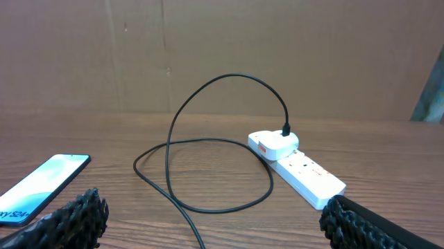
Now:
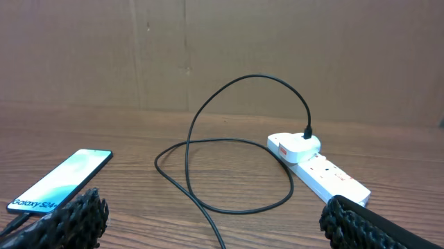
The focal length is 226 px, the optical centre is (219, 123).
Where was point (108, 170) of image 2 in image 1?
[85, 175]
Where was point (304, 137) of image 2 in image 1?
[283, 134]
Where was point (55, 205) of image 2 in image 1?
[27, 214]
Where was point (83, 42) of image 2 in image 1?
[57, 43]
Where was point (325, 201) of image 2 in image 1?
[304, 196]
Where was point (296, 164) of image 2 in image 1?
[275, 161]
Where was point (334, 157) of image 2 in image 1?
[313, 153]
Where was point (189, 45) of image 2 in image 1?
[168, 45]
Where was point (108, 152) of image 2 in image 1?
[86, 156]
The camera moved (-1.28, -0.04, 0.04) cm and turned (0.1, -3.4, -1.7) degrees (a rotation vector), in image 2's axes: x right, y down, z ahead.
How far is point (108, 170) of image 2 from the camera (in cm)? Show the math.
Match in image 1: (85, 175)
Lens distortion: small
With the camera's turn undone = (85, 175) rotated by (-0.1, 3.4, 1.7) degrees = (101, 170)
Disparity in x = 101 - 108 = -7 px, too small to triangulate
Estimated depth ≈ 40.5 cm
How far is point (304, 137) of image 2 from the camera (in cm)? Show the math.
Match in image 1: (283, 134)
Lens distortion: small
With the camera's turn undone = (283, 134) rotated by (-0.1, 3.4, 1.7) degrees = (297, 137)
Disparity in x = 297 - 304 = -7 px, too small to triangulate
Estimated depth ≈ 39.1 cm
